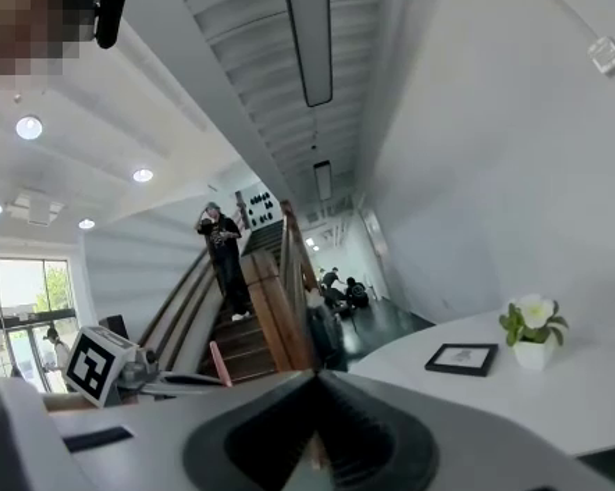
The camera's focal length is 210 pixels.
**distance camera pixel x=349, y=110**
6.7 ft.

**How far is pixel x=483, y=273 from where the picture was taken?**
3.6 ft.

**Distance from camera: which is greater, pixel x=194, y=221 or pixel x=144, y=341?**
Pixel x=194, y=221.

